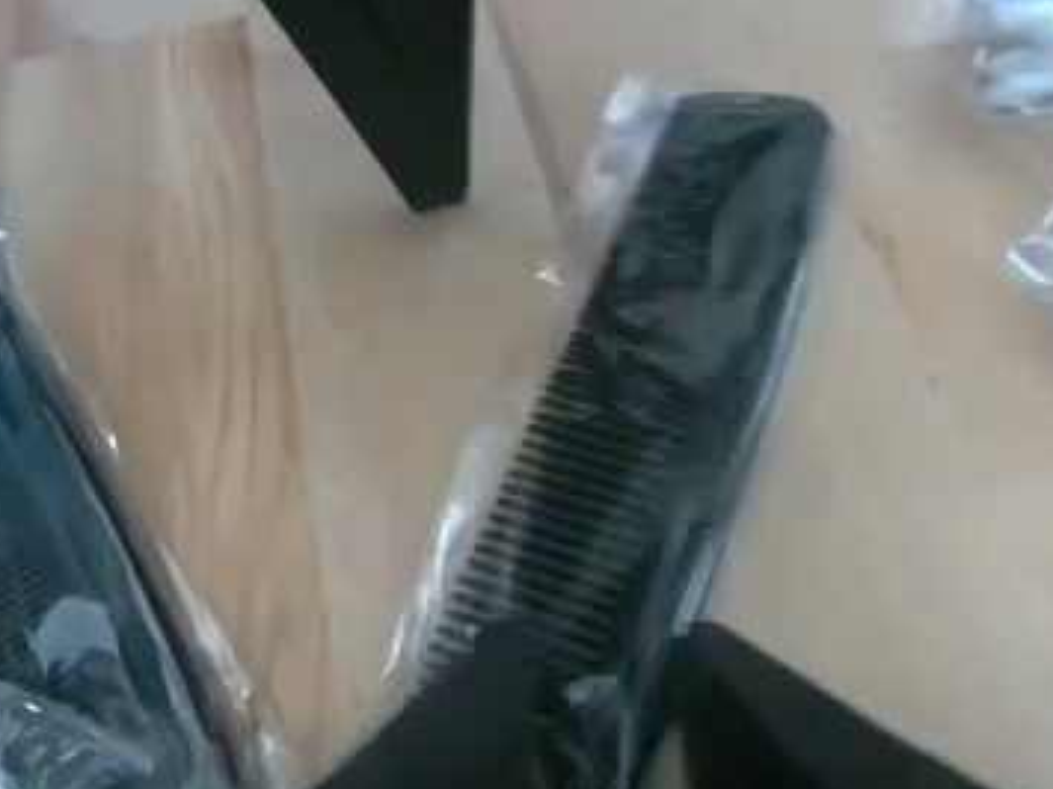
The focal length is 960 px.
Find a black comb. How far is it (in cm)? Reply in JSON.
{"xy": [591, 559], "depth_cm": 11.4}
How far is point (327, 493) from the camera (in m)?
0.121
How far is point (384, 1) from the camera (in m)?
0.119
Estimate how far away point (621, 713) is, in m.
0.105
